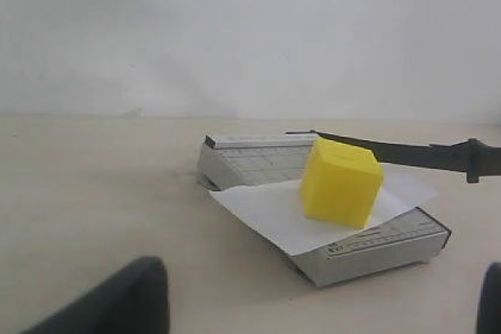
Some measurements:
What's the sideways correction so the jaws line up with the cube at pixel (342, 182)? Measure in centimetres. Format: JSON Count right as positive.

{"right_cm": 2.0}

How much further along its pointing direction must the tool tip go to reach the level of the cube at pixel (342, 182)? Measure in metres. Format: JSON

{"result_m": 0.390}

